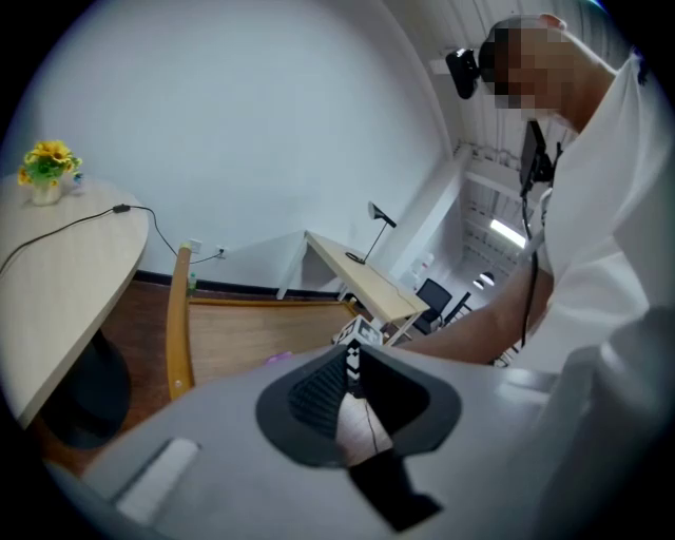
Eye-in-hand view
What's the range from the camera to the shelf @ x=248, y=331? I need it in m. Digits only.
0.35
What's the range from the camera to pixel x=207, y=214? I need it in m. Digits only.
0.76
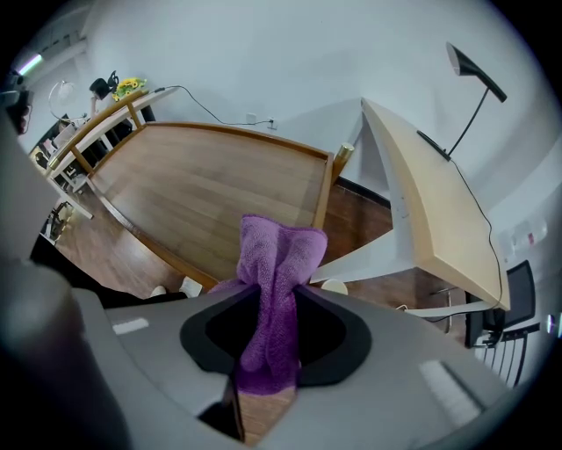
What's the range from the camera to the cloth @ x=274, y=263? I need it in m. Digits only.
0.10
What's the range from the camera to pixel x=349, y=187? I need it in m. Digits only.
1.07
